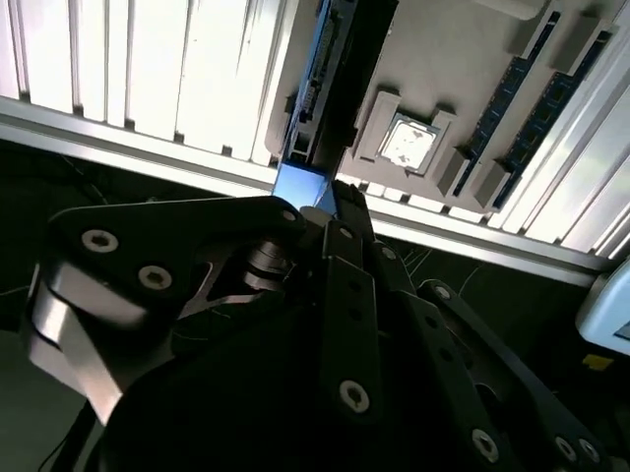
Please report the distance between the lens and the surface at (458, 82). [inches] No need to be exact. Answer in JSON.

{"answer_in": 11}

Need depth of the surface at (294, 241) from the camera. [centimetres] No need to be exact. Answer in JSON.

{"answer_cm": 11}

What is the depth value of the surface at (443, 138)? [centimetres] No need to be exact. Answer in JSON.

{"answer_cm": 30}

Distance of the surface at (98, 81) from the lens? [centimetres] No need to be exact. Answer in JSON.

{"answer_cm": 29}

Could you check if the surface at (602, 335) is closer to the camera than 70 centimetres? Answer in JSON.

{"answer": true}

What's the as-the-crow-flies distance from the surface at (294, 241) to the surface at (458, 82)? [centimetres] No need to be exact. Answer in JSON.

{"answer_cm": 24}

